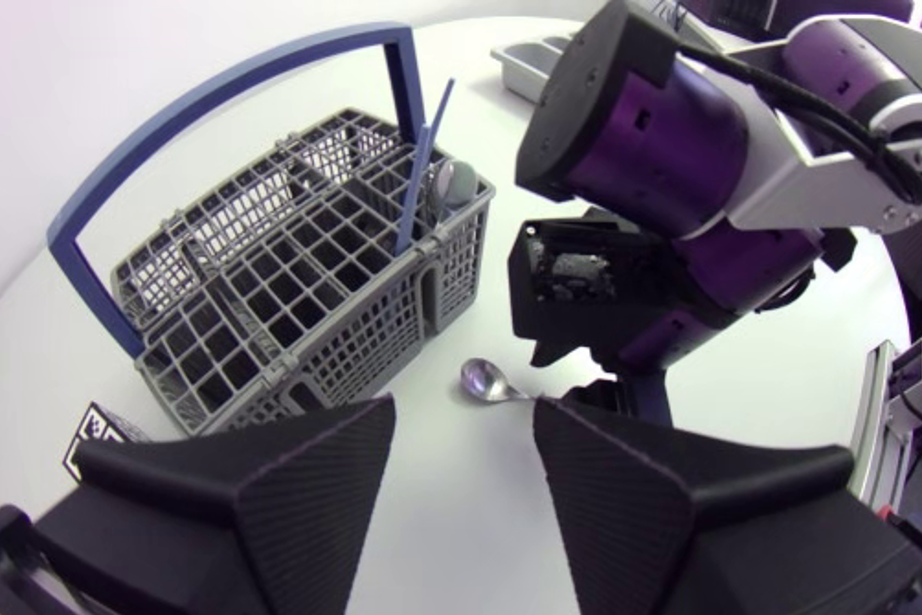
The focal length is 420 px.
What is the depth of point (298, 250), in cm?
21.5
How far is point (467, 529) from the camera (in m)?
0.245
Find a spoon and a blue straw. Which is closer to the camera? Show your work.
Spoon: at (487, 386), depth: about 29.2 cm
Blue straw: at (410, 212), depth: about 19.9 cm
Depths: 19.9 < 29.2
Closer to the camera: blue straw
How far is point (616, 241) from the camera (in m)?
0.167
